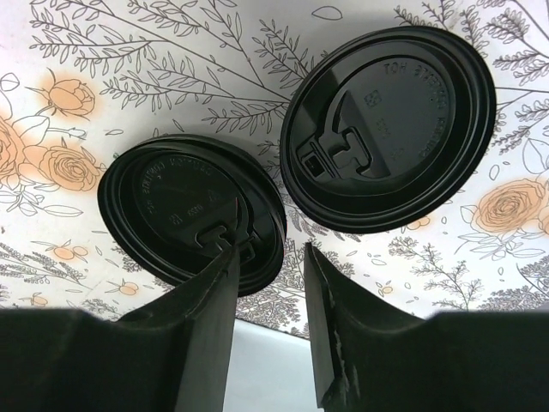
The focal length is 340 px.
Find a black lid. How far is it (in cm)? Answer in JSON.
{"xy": [388, 128], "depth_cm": 15.2}
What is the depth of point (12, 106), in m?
0.147
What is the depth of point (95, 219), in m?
0.190
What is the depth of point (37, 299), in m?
0.237
